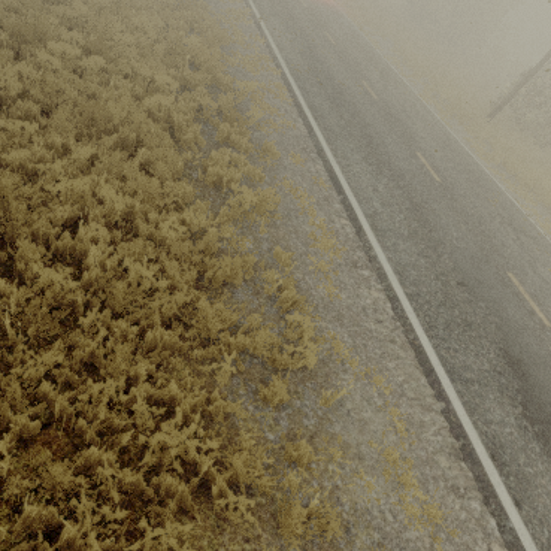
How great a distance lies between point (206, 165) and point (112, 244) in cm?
284

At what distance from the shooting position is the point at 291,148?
37.5 ft

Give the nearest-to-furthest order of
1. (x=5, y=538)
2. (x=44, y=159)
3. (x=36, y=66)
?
(x=5, y=538)
(x=44, y=159)
(x=36, y=66)

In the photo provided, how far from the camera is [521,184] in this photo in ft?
57.3

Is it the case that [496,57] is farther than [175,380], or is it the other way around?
[496,57]

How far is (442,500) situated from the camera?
20.7 ft

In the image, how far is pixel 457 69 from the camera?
91.2 ft

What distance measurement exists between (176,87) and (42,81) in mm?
2745

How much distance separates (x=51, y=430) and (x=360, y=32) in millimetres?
25898

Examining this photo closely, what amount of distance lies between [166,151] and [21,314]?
399 cm

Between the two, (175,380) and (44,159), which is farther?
(44,159)

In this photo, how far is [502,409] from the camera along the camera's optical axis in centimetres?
770

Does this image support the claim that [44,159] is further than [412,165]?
No

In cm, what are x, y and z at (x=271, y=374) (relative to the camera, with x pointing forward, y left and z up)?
(645, 7, -126)

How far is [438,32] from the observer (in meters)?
35.0

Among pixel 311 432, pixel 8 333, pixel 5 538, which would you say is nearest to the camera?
pixel 5 538

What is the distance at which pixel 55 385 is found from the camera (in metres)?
5.26

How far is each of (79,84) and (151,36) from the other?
4.32 metres

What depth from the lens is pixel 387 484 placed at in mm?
6100

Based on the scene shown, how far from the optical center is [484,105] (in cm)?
2397

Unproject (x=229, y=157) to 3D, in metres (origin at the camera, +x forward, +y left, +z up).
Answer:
(9.22, 0.93, 2.36)

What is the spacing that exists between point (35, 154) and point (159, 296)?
10.8 ft

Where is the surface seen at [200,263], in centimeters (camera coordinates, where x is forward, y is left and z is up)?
(715, 113, 21)
